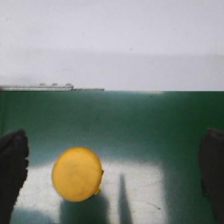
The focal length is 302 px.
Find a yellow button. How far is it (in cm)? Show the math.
Position in the image: (76, 174)
Edges: (65, 150), (89, 197)
Apparent size = √((89 - 65)² + (197 - 150)²) = 53 px
Real size ≈ 3.4 cm
Depth = focal length · real size / apparent size = 302 · 3.4 / 53 = 19.4 cm
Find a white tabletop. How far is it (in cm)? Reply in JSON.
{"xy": [164, 27], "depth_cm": 43.2}
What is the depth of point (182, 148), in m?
0.310
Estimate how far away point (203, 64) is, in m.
0.417
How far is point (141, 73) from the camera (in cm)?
40.6
